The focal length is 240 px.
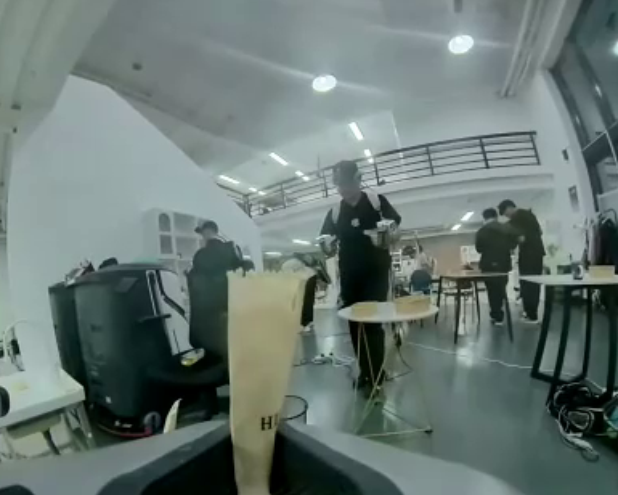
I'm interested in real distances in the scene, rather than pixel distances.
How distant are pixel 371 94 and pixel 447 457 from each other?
7.19m

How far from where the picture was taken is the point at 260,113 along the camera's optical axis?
252.17 inches

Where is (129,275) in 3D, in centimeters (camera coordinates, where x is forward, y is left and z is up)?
(118.7, 105.7, -12.7)

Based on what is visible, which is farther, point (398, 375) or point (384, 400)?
point (398, 375)

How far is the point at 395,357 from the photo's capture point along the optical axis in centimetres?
224.6

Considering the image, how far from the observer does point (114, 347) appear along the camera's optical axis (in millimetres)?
1013

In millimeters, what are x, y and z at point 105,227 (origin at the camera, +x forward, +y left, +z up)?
(2020, 2088, 314)

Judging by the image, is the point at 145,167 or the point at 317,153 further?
the point at 317,153

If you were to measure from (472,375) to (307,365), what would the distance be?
1474mm

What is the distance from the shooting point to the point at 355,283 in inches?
68.58

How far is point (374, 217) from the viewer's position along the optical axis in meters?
1.71

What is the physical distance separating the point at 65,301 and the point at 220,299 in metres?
1.16

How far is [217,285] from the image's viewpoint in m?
1.48

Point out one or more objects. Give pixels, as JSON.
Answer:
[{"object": "toothbrush", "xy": [265, 376]}]

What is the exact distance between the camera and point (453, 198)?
5338 mm

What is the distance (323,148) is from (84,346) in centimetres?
790.8

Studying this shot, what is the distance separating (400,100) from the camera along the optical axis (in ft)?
20.24

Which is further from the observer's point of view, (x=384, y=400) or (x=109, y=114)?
(x=109, y=114)
